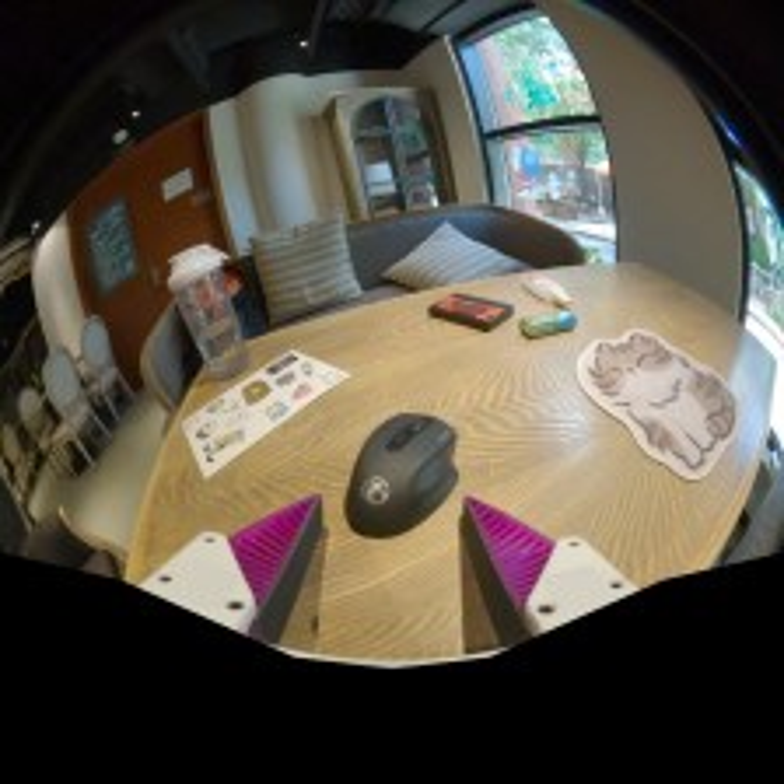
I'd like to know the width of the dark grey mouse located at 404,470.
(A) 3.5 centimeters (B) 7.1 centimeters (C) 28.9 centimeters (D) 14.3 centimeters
B
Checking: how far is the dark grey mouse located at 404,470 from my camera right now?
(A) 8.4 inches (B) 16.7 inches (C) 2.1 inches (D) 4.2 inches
A
